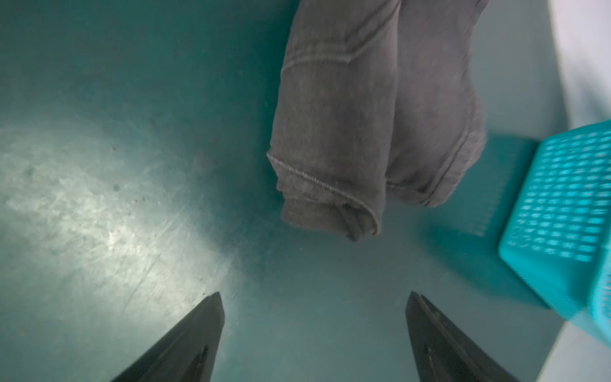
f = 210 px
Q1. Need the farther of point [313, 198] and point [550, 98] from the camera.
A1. point [550, 98]

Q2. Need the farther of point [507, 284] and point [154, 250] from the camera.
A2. point [507, 284]

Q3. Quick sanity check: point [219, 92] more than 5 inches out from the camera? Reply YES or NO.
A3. YES

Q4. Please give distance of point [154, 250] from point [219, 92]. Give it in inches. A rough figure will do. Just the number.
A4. 4

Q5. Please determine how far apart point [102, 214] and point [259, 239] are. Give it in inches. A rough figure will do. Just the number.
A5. 4

